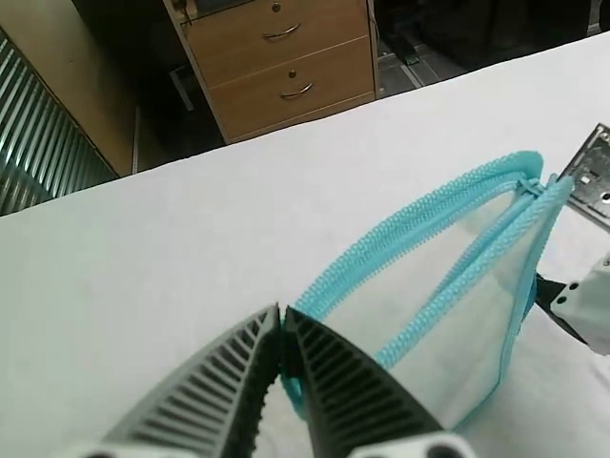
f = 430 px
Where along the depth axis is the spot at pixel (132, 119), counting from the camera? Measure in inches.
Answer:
79.2 in
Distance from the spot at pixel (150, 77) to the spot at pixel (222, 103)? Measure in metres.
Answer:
1.081 m
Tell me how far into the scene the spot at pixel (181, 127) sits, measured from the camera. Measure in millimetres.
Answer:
2508 mm
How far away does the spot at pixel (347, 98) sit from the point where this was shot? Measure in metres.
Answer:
1.752 m
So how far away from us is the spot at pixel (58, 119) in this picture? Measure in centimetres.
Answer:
131.4 cm
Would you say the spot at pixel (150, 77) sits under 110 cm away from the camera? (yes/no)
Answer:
no
